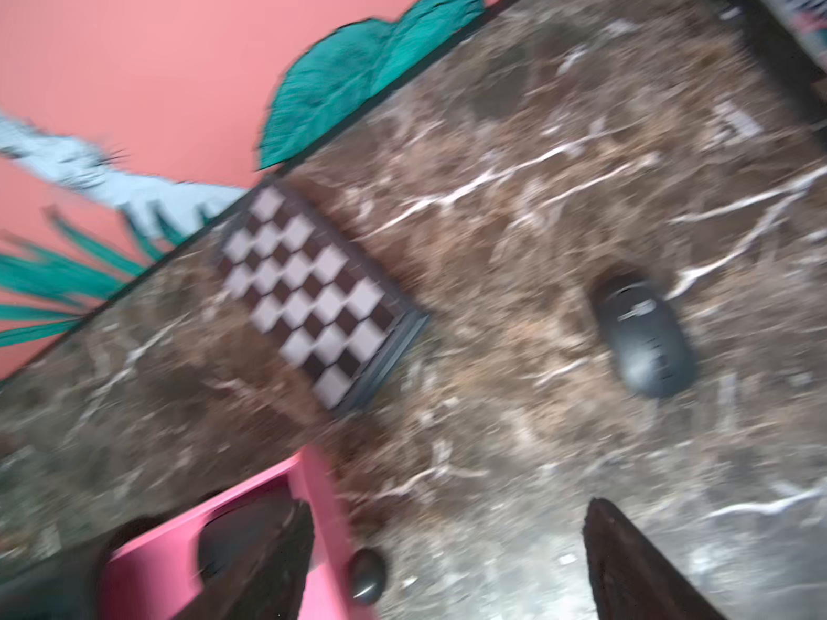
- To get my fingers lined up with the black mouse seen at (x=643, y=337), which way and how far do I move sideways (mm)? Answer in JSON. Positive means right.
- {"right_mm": 155}
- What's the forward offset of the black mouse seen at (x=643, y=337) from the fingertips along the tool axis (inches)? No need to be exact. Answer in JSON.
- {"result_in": 7}
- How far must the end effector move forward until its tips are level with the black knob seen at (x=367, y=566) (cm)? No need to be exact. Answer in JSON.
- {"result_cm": 7}
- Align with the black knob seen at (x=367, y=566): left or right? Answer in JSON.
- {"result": "left"}
